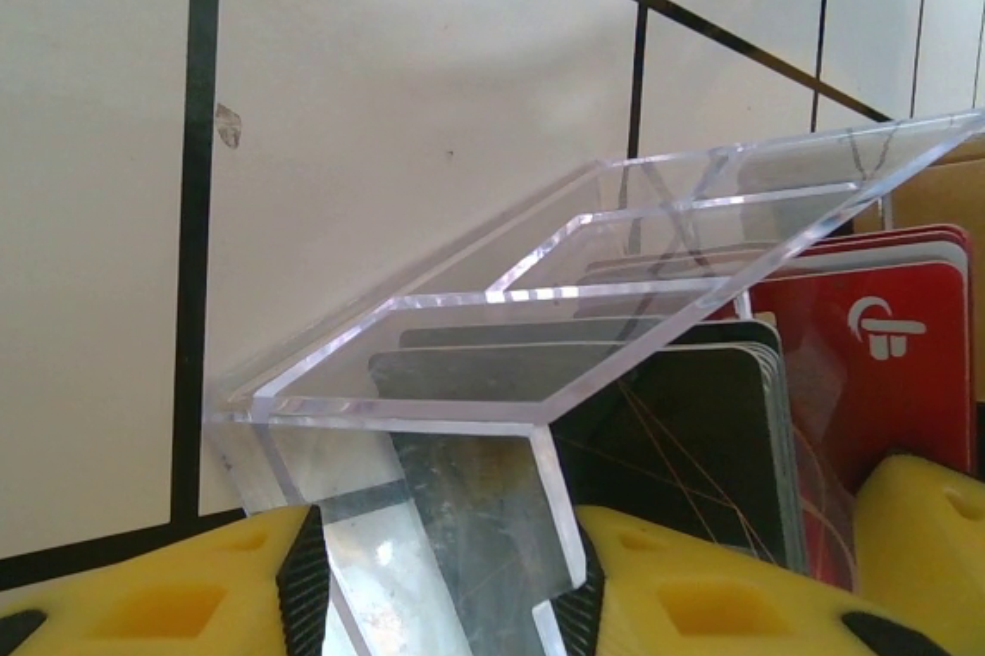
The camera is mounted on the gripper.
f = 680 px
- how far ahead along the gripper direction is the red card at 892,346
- 0.013 metres.
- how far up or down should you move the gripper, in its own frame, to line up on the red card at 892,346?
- 0.023 metres up.
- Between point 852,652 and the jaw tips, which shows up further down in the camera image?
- Point 852,652.
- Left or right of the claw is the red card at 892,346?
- Right.
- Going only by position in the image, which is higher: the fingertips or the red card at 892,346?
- The red card at 892,346.
